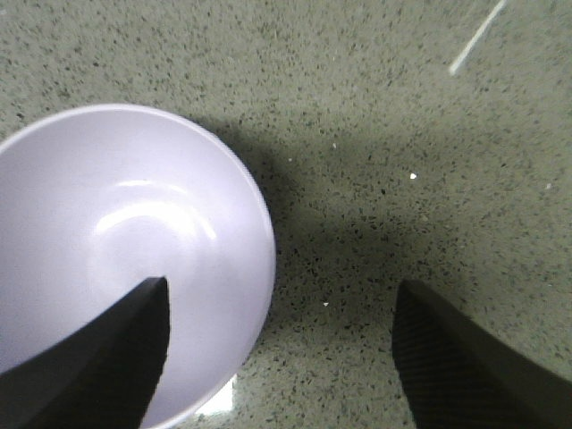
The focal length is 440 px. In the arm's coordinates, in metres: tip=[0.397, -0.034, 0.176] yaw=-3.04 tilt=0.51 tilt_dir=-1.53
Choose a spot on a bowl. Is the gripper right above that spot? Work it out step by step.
Bowl: at (121, 194)
Spot straight below the gripper: (277, 295)
Error right in the image ≈ -0.080 m
Error up in the image ≈ 0.046 m
Image right, in the arm's axes = (cos(yaw), sin(yaw)) = (cos(-3.04), sin(-3.04)) = (-0.995, -0.101)
Image up, in the arm's axes = (-sin(yaw), cos(yaw)) = (0.101, -0.995)
Move = error right * image right + error up * image up = -0.080 * (-0.995, -0.101) + 0.046 * (0.101, -0.995) = (0.084, -0.038) m
Goal = tip + move = (0.397, -0.034) + (0.084, -0.038) = (0.481, -0.072) m
Distance to move = sqrt(0.084^2 + (-0.038)^2) = 0.092 m
Lined up (within 0.02 m)? 0.092 >= 0.02, so no
